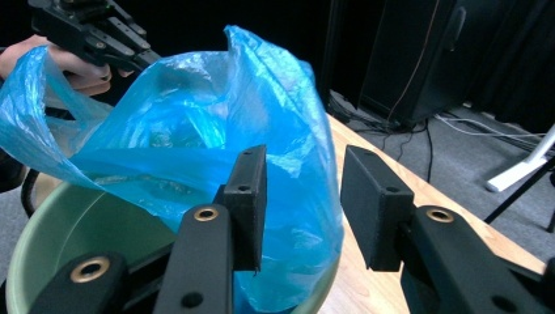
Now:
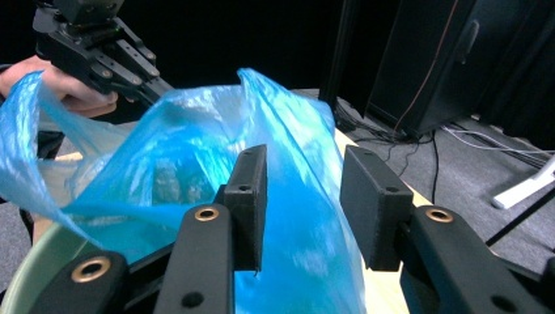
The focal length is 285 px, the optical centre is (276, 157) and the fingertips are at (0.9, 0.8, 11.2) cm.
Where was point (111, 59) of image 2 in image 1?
[104, 33]
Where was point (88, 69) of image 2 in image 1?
[82, 42]
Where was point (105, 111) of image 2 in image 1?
[100, 91]
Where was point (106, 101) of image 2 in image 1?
[101, 74]
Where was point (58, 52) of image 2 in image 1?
[53, 27]
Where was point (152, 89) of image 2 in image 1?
[144, 59]
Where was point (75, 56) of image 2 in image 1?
[69, 29]
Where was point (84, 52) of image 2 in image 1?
[78, 25]
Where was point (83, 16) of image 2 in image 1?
out of view
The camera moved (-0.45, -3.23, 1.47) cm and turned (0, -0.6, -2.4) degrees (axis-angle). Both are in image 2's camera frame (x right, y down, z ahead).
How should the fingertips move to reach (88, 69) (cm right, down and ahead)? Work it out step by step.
In image 1: (82, 42)
Lens distortion: small
With the camera's turn undone = (82, 42) rotated by (0, 0.6, 2.4) degrees = (91, 35)
Shift in y = 35 - 69 = -34 px
Pixels from centre = 35 - 157 = -122 px
Depth = (focal length * move down - pixels from centre * move ahead) / shift = (285 * (-3.23) - (-122) * 1.47) / (-34) = (-920.55 - (-179.34)) / (-34) = -741.21 / (-34) = 21.8 cm
Right of the camera = (x - centre x) * depth / focal length = (88 - 276) * 21.8 / 285 = -14.4 cm
Down from the camera = (y - centre y) * depth / focal length = (69 - 157) * 21.8 / 285 = -6.7 cm
From the fingertips = (right, down, depth) - fingertips = (-14.4, -6.7, 21.8) - (0.9, 0.8, 11.2) = (-15.3, -7.5, 10.6) cm
Is that point where the fingertips would close? no
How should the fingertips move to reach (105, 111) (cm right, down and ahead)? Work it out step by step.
In image 1: (100, 91)
Lens distortion: small
With the camera's turn undone = (100, 91) rotated by (0, 0.6, 2.4) degrees = (107, 84)
Shift in y = 84 - 111 = -27 px
Pixels from centre = 84 - 157 = -73 px
Depth = (focal length * move down - pixels from centre * move ahead) / shift = (285 * (-3.23) - (-73) * 1.47) / (-27) = (-920.55 - (-107.31)) / (-27) = -813.24 / (-27) = 30.1 cm
Right of the camera = (x - centre x) * depth / focal length = (105 - 276) * 30.1 / 285 = -18.1 cm
Down from the camera = (y - centre y) * depth / focal length = (111 - 157) * 30.1 / 285 = -4.9 cm
From the fingertips = (right, down, depth) - fingertips = (-18.1, -4.9, 30.1) - (0.9, 0.8, 11.2) = (-19.0, -5.7, 18.9) cm
Is that point where the fingertips would close? no
